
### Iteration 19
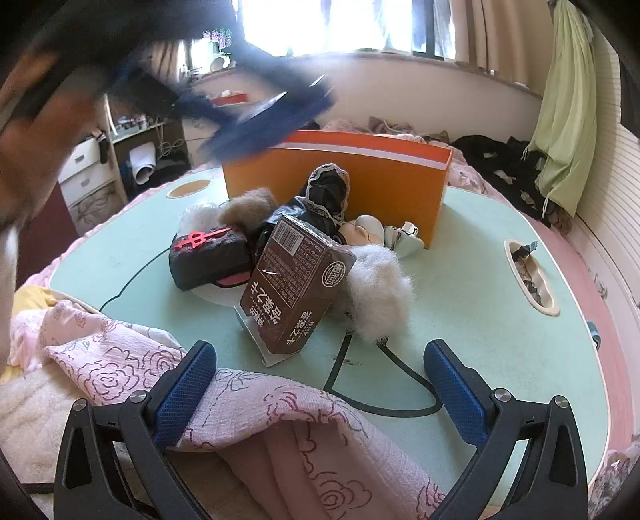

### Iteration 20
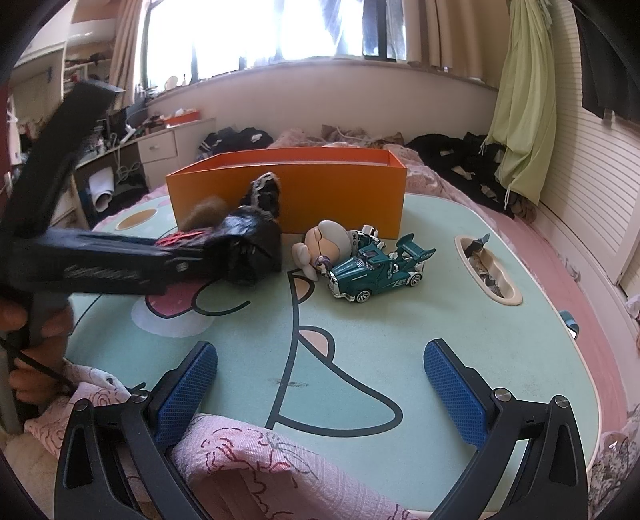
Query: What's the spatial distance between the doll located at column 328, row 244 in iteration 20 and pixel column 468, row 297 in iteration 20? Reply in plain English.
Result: From the doll located at column 328, row 244 in iteration 20 to pixel column 468, row 297 in iteration 20 it is 111 millimetres.
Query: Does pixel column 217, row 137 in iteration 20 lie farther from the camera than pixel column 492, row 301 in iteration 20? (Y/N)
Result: Y.
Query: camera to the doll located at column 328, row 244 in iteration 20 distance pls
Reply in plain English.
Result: The range from the camera to the doll located at column 328, row 244 in iteration 20 is 176 millimetres.
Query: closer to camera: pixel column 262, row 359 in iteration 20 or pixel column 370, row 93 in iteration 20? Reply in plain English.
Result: Between pixel column 262, row 359 in iteration 20 and pixel column 370, row 93 in iteration 20, the one more in the foreground is pixel column 262, row 359 in iteration 20.
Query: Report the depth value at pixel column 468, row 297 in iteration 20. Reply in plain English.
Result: Pixel column 468, row 297 in iteration 20 has a depth from the camera of 153 millimetres.
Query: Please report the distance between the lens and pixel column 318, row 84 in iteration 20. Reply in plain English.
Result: The camera is separated from pixel column 318, row 84 in iteration 20 by 1113 millimetres.
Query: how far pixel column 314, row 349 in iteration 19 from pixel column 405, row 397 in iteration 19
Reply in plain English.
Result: From pixel column 314, row 349 in iteration 19 to pixel column 405, row 397 in iteration 19 it is 59 millimetres.
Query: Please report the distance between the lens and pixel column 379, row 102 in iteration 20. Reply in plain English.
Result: From the look of it, pixel column 379, row 102 in iteration 20 is 1085 millimetres from the camera.
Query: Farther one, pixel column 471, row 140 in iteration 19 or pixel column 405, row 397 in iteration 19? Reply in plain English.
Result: As for pixel column 471, row 140 in iteration 19 and pixel column 405, row 397 in iteration 19, the farther away is pixel column 471, row 140 in iteration 19.
